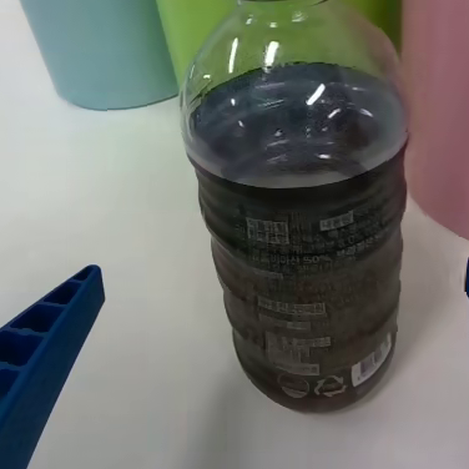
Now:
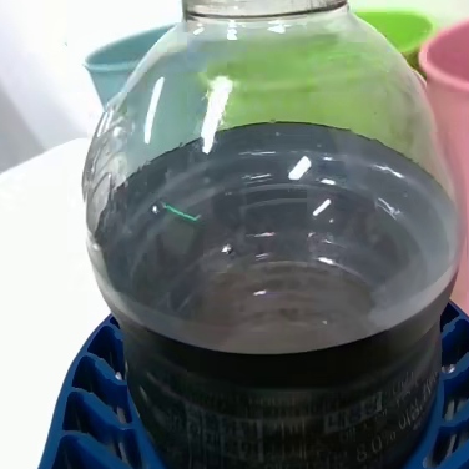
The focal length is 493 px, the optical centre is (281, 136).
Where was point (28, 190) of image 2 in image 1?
out of view
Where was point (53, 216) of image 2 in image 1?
out of view
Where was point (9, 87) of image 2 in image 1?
out of view
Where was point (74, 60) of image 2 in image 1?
out of view
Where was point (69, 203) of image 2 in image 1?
out of view
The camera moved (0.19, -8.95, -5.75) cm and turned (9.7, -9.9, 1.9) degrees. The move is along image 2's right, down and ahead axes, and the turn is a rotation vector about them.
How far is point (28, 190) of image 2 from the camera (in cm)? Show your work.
In image 1: out of view, so can't triangulate
Depth ≈ 77.6 cm
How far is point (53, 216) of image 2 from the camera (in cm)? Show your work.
In image 1: out of view, so can't triangulate
Depth ≈ 67.5 cm
